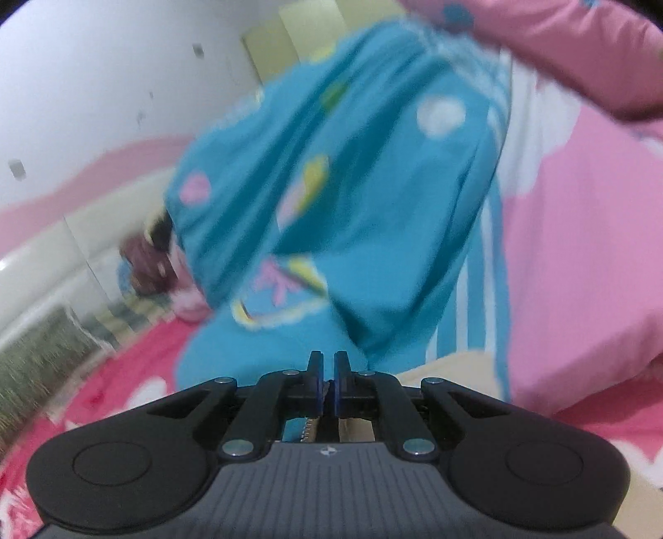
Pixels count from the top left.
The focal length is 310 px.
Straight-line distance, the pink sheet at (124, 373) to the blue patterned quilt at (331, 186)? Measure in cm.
59 cm
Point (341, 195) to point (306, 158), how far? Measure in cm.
8 cm
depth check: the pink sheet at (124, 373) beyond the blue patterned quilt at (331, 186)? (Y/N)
Y
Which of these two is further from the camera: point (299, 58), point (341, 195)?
Point (299, 58)
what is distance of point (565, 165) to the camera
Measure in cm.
22 cm
